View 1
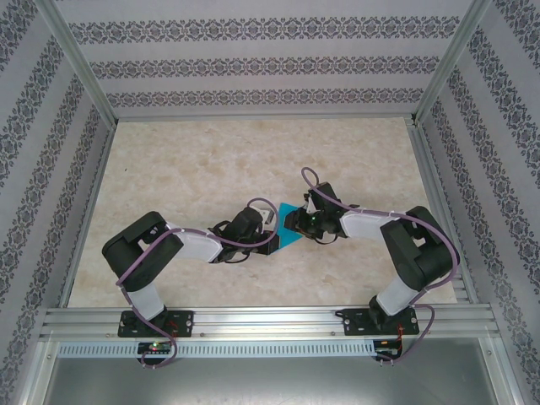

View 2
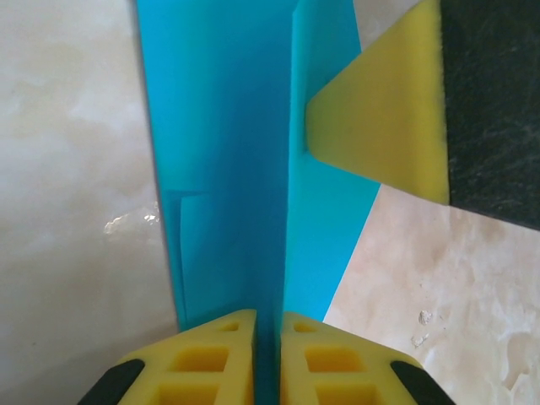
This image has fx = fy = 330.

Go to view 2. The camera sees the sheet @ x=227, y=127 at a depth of 100 millimeters.
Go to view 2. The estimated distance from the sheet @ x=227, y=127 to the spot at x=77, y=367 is 72 millimeters.
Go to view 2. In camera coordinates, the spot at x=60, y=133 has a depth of 76 millimeters.
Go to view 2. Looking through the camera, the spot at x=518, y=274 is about 208 millimeters away.
